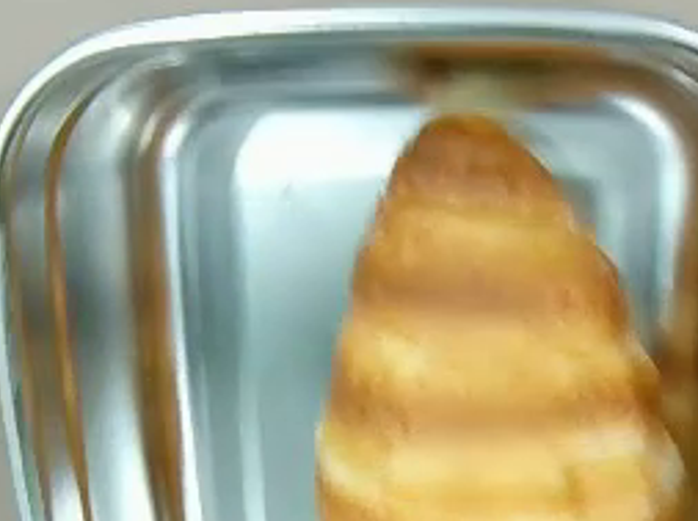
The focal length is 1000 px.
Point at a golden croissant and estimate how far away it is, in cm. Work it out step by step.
Pixel: (497, 461)
Opposite edges: (320, 498), (659, 406)
Apparent size = sqrt((659 - 320)^2 + (498 - 406)^2) = 351 px
True size ≈ 6.2 cm
Distance = focal length * true size / apparent size = 1000 * 6.2 / 351 = 17.7 cm
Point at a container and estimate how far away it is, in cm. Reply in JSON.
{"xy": [191, 169], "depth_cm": 18.8}
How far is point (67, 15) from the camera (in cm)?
18.6
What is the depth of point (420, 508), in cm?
16.7
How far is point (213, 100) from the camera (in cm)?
17.8
